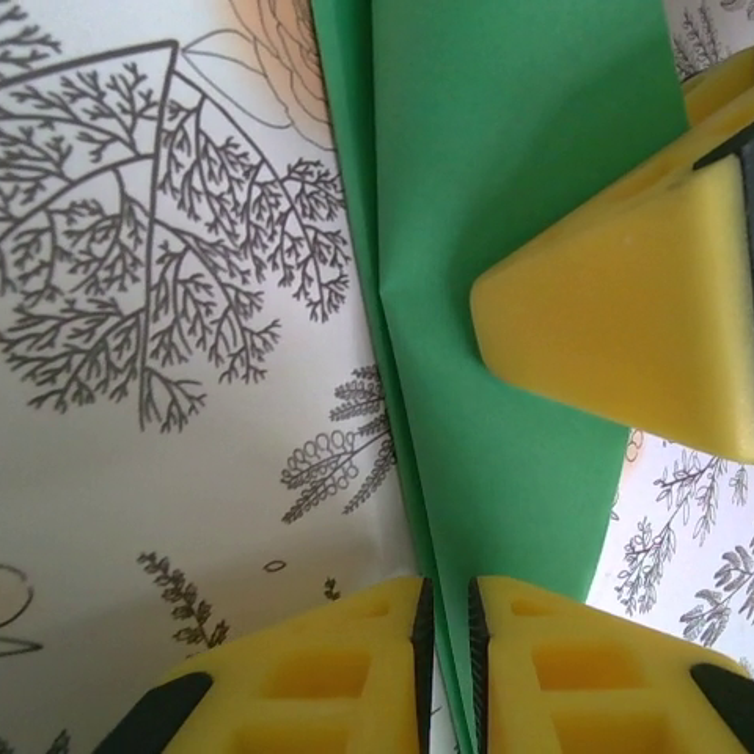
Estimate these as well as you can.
depth reading for the smooth bright-green paper sheet near (489, 113) ... 8.0 cm
the smooth bright-green paper sheet near (489, 113) offset left or right ... right: 0.5 cm
EE vertical move in image to aim at the smooth bright-green paper sheet near (489, 113) ... up
